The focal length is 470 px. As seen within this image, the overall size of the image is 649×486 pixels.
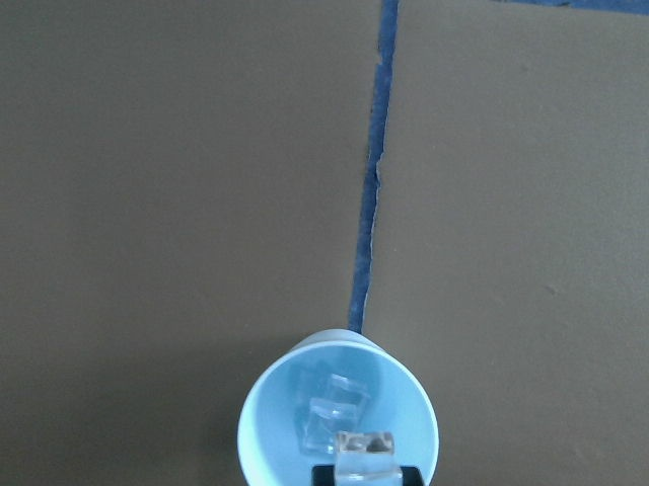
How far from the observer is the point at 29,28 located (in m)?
0.265

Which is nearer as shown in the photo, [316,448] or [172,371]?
[316,448]

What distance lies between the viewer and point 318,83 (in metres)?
0.264

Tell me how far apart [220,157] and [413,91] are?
114 millimetres

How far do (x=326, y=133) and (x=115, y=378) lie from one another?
0.183 m

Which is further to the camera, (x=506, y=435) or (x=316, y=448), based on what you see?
(x=506, y=435)

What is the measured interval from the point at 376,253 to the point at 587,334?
0.127 m

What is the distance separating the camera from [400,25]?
0.863 feet

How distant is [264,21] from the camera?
26.4 cm

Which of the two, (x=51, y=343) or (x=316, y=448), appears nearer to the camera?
(x=316, y=448)

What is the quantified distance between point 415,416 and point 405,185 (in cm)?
12.3

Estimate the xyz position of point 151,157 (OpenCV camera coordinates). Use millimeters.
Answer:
(-98, -47, 265)

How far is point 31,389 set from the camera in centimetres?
26.5

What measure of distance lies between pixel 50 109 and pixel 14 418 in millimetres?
177

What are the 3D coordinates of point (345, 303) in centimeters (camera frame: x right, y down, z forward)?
(1.1, 3.5, 26.4)

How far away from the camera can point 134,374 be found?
265mm

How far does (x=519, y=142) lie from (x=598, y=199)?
0.180 ft

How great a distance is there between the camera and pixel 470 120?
0.863 ft

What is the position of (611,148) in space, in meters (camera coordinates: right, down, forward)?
(0.160, -0.052, 0.262)

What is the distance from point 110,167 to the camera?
26.5 centimetres

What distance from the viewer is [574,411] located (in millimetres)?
263
